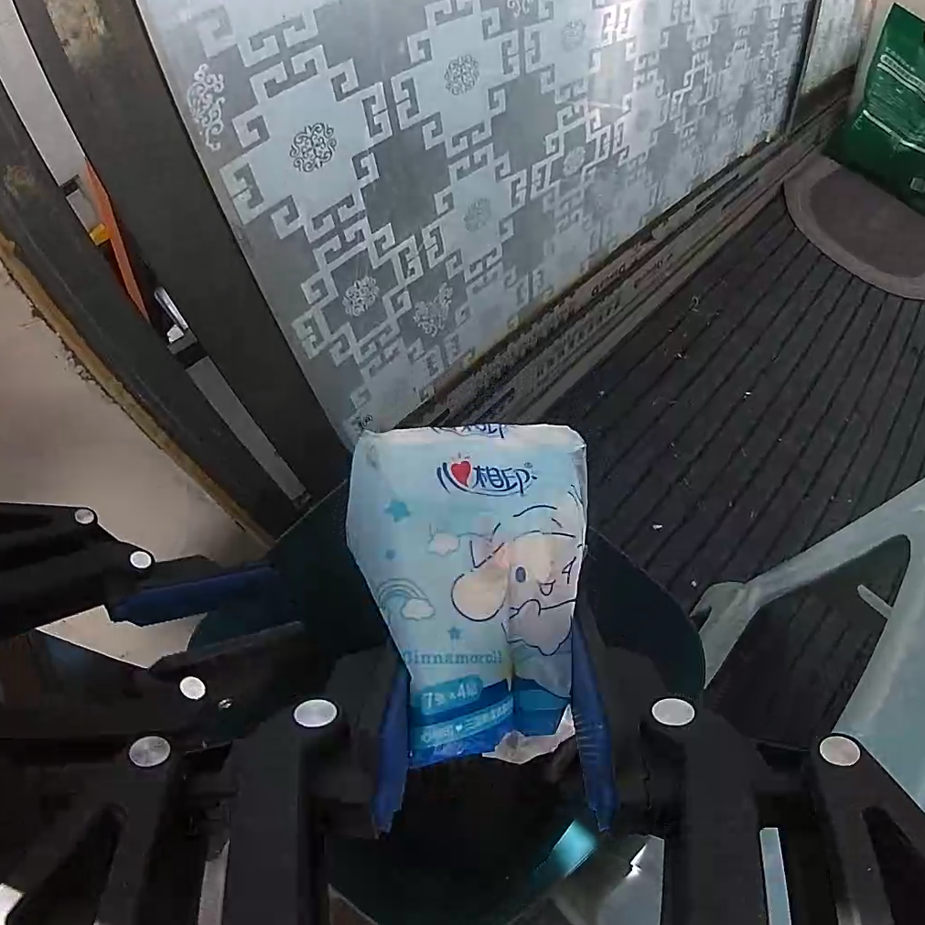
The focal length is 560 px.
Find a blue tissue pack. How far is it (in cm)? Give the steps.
Location: (466, 522)
Edges: (375, 599), (577, 589)
Apparent size = √((577 − 375)² + (599 − 589)²) = 202 px
Real size ≈ 4.0 cm
Distance = focal length × real size / apparent size = 560 × 4.0 / 202 = 11.1 cm
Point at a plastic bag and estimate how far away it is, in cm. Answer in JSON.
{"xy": [883, 155], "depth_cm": 82.8}
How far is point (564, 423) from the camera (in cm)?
65.2
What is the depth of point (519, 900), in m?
0.205
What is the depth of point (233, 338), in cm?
29.1
